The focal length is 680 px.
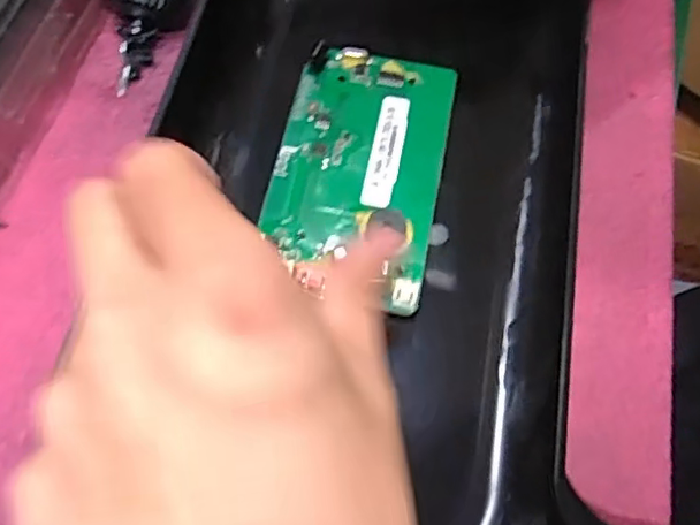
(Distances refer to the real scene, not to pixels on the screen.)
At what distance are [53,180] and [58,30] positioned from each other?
0.063 metres

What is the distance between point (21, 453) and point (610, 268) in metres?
0.209

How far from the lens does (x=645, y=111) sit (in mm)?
281

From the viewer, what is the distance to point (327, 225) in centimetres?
24.3

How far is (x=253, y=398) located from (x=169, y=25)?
0.222m

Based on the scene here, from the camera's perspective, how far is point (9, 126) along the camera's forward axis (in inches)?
9.99

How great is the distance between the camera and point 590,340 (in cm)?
23.7

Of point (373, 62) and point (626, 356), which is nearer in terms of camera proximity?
point (626, 356)

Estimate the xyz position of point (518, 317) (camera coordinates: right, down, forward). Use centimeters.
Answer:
(5.8, 1.9, 23.5)

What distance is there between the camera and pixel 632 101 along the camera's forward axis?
281mm

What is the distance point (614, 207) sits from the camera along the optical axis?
0.259 m

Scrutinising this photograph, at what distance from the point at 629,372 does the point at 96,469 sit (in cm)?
17.7

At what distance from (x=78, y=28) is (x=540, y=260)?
0.208 m

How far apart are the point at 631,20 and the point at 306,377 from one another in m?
0.250

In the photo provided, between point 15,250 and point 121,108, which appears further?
point 121,108

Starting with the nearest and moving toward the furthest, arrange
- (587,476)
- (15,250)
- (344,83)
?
(587,476) < (15,250) < (344,83)

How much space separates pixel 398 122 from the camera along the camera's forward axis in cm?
26.4

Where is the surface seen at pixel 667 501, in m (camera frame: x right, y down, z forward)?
(0.099, 0.075, 0.215)

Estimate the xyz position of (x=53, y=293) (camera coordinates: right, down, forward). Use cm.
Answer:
(-10.5, 1.1, 23.9)

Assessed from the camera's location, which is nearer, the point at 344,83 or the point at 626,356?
the point at 626,356

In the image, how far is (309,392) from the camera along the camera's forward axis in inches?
5.06

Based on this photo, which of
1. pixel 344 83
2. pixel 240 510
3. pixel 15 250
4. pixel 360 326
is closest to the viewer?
pixel 240 510

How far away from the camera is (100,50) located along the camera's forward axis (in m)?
0.289
